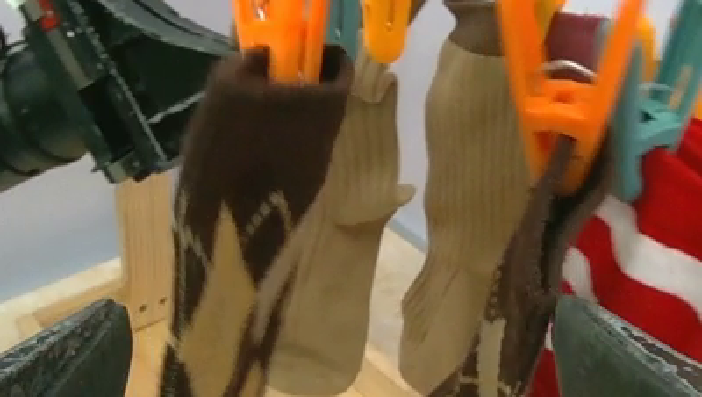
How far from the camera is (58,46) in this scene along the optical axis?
13.27 inches

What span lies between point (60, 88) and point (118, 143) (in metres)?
0.035

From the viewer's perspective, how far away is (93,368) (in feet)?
0.412

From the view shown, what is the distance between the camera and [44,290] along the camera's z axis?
2.625ft

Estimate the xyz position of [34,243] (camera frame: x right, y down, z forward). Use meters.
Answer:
(-0.350, 0.050, 0.842)

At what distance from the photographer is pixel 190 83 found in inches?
13.79

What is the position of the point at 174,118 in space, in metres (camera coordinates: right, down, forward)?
(-0.082, -0.037, 0.355)

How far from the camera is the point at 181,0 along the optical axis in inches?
32.20

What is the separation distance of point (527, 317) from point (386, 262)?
2.277ft

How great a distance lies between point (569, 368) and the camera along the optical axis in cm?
13.8

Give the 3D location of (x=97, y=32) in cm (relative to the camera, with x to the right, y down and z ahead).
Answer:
(-11.4, -7.4, 34.2)

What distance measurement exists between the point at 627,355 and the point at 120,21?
0.288m

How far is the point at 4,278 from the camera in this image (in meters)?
0.835

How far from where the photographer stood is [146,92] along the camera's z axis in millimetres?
351

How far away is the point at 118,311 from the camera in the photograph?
0.467ft

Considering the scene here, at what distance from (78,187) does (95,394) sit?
2.520ft
